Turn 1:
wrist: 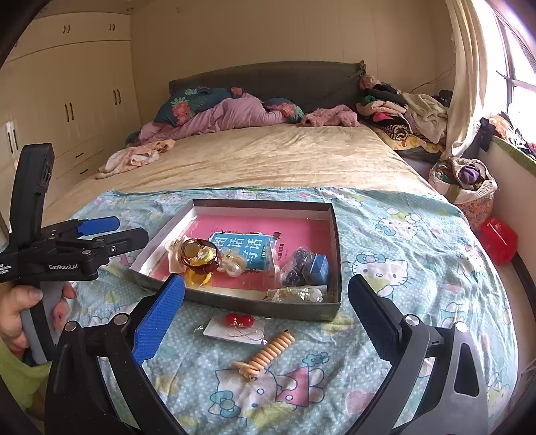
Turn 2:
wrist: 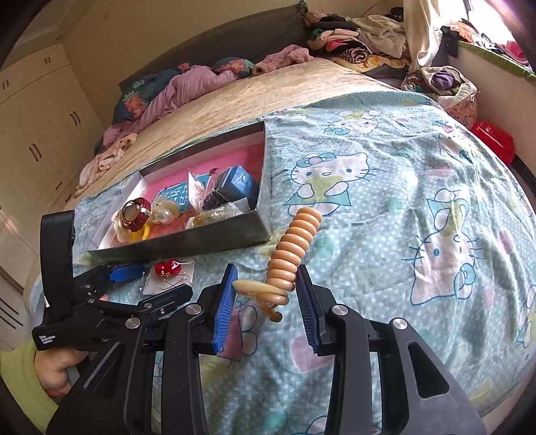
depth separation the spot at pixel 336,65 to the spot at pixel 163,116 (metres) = 0.51
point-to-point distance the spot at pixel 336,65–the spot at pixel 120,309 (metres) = 1.17
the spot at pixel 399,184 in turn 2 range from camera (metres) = 0.18
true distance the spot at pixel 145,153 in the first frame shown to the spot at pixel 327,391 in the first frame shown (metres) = 1.29
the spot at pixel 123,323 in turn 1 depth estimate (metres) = 0.06
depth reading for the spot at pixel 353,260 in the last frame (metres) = 0.15
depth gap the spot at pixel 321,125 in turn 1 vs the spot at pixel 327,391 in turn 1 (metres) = 1.15
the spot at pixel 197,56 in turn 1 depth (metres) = 1.76
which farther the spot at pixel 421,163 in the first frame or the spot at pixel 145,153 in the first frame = spot at pixel 421,163 in the first frame
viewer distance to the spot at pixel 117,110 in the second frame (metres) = 1.05
